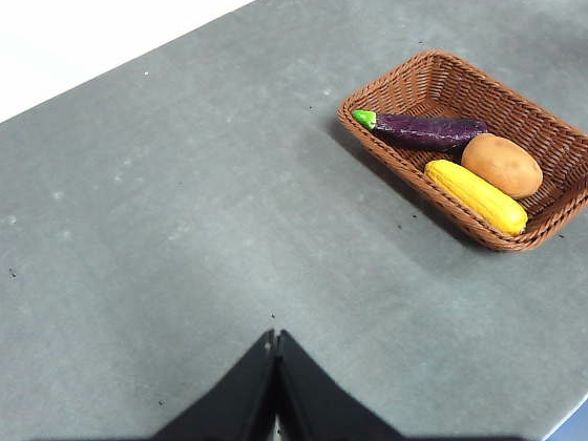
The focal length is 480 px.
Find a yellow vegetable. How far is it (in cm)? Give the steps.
Location: (476, 193)
Opposite edges: (434, 161), (524, 228)
Span in pixels = sqrt((524 - 434)^2 + (228 - 161)^2) = 112 px
Physical span: about 12.4 cm
Depth = focal length * physical span / span in pixels = 480 * 12.4 / 112 = 53.1 cm
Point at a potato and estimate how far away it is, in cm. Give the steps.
Location: (490, 156)
Opposite edges: (469, 142), (538, 186)
Span in pixels = sqrt((538 - 469)^2 + (186 - 142)^2) = 82 px
Physical span: about 9.1 cm
Depth = focal length * physical span / span in pixels = 480 * 9.1 / 82 = 53.3 cm
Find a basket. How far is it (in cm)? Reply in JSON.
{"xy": [437, 83], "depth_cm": 66.9}
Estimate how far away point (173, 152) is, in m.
0.678
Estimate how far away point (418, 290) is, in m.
0.527
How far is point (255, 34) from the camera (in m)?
0.810
